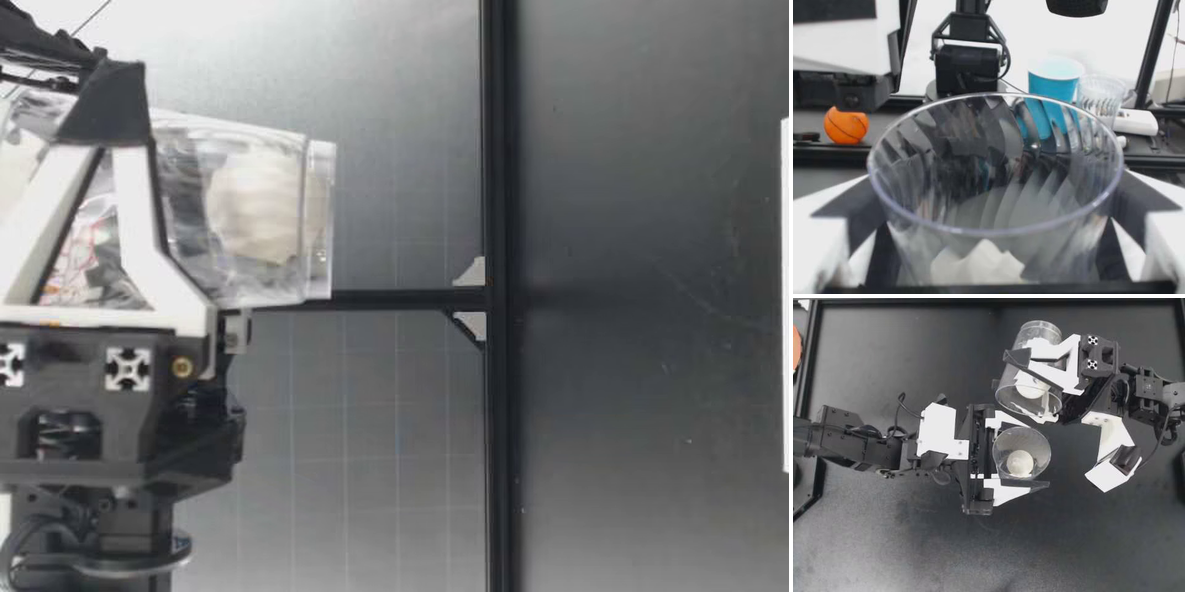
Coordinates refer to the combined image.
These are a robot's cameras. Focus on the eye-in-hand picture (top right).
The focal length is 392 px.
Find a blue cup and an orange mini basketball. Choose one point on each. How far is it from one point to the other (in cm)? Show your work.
Blue cup: at (1053, 85), depth ≈ 59.4 cm
Orange mini basketball: at (846, 124), depth ≈ 57.3 cm
Gap across the image ≈ 31.3 cm
Depth gap = 59.4 - 57.3 = 2.1 cm
Straight-line distance = sqrt(gap across the image^2 + depth gap^2) = sqrt(31.3^2 + 2.1^2) = 31.4 cm
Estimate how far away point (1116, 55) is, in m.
0.782
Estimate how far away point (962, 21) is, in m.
0.477
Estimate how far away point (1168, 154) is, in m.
0.607
